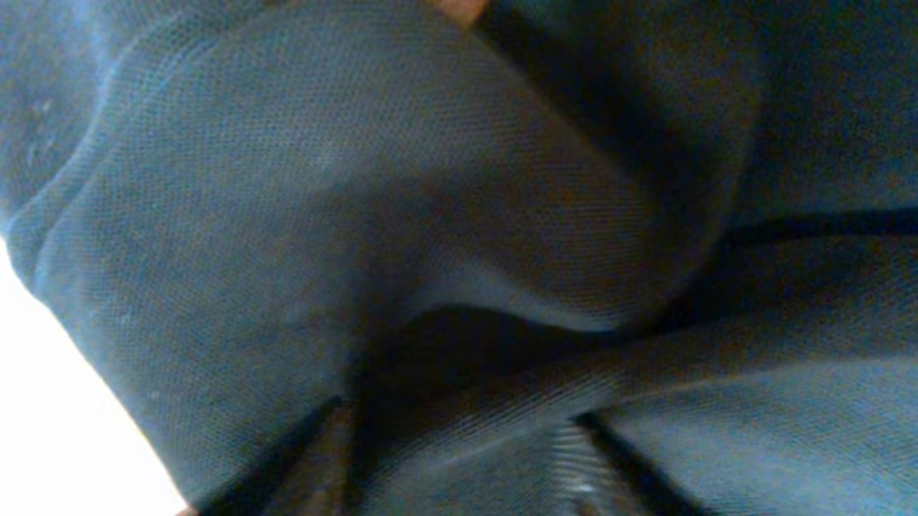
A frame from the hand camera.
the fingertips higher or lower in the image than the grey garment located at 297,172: Lower.
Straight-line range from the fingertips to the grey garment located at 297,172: 58 millimeters.
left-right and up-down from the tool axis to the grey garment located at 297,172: 26 millimeters to the left; 51 millimeters up.
